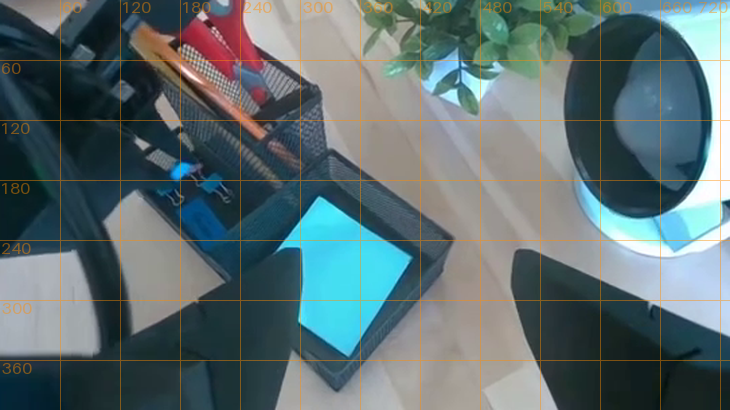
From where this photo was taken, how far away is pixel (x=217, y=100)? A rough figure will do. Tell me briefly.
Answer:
The estimated depth of pixel (x=217, y=100) from the camera is 0.26 meters.
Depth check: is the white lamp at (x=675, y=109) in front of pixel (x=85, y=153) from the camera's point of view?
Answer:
no
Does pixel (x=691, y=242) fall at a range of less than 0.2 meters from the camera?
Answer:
no
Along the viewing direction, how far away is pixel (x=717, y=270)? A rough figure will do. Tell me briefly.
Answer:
The camera is separated from pixel (x=717, y=270) by 0.30 meters.
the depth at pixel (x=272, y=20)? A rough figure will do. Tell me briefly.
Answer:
Pixel (x=272, y=20) appears at a camera distance of 0.44 meters.
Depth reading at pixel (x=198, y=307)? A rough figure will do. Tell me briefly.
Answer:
The estimated depth of pixel (x=198, y=307) from the camera is 0.07 meters.
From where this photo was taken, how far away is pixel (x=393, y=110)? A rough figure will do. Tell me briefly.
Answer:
From where the picture was taken, pixel (x=393, y=110) is about 0.37 meters away.
